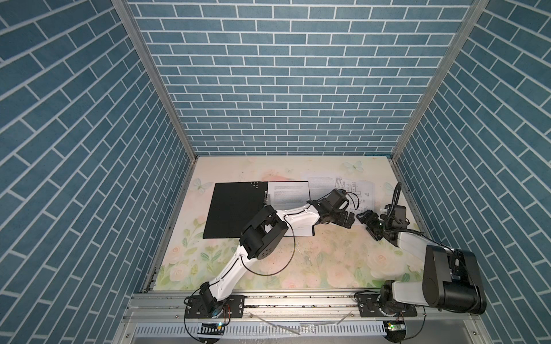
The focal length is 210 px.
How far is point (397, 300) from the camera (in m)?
0.630
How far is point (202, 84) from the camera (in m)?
0.942
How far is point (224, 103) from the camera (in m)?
1.020
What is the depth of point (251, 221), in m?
0.600
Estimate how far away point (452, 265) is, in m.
0.484
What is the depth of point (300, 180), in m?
1.121
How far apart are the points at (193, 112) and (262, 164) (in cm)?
44.9
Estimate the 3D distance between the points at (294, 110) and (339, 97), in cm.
21.9
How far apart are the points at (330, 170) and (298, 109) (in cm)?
38.0
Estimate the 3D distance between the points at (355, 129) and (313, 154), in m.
0.274
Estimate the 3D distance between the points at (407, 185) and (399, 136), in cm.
28.1
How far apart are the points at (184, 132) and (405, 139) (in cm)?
120.9
